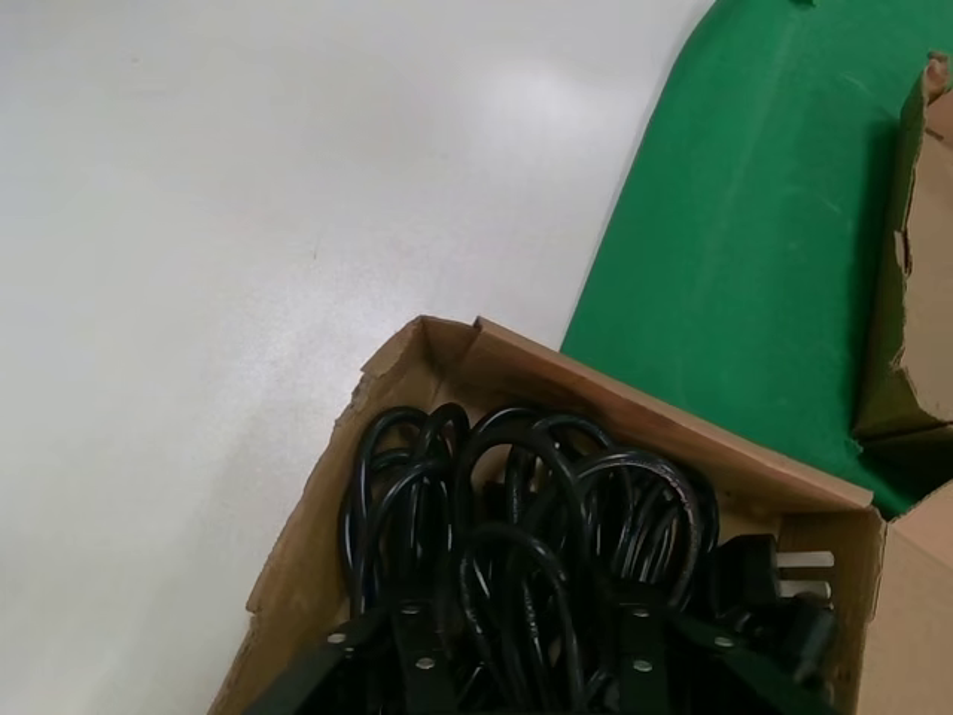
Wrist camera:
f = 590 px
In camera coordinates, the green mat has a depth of 315 mm.
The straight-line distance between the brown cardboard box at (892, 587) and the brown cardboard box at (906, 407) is 86 mm.
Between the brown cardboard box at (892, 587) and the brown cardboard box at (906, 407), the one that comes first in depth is the brown cardboard box at (892, 587).
